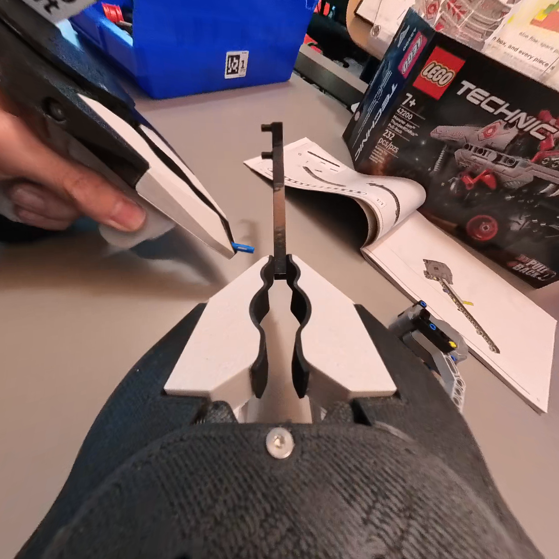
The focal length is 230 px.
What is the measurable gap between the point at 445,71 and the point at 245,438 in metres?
0.322

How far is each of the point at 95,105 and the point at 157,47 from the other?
0.217 metres

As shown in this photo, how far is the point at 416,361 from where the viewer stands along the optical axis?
0.236 feet

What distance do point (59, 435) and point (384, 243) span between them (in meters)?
0.283

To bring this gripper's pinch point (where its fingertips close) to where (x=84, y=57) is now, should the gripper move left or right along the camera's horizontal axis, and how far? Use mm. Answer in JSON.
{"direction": "left", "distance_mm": 115}

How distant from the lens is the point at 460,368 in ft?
0.649

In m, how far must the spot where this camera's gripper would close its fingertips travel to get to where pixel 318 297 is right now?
0.062

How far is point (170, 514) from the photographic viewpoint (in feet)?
0.133

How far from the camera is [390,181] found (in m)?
0.270

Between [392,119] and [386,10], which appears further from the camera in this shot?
[386,10]

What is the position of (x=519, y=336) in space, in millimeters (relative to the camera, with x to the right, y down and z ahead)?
(235, 56, 230)

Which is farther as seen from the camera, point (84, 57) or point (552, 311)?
point (552, 311)

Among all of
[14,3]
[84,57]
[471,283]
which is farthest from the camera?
[471,283]

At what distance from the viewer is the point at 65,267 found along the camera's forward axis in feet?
0.531

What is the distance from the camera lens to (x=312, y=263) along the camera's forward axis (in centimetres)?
21.9

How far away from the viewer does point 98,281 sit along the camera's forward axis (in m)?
0.163

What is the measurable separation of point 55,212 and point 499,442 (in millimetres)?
339

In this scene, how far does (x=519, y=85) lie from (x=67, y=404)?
1.299ft

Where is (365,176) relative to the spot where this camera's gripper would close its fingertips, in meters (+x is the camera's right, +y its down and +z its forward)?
(0.113, -0.120, 0.153)

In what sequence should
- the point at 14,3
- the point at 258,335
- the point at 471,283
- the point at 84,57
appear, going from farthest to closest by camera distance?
1. the point at 471,283
2. the point at 84,57
3. the point at 14,3
4. the point at 258,335

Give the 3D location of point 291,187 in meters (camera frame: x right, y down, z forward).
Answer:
(0.013, -0.105, 0.269)

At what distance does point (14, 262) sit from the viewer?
0.155m

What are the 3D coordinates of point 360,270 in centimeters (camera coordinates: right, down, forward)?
(7.9, -0.9, 22.9)

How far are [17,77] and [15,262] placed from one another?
0.117m

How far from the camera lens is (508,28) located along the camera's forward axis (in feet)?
0.877

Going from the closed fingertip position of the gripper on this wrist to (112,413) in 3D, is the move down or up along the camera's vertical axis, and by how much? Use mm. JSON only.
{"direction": "down", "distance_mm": 48}

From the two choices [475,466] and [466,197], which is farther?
[466,197]
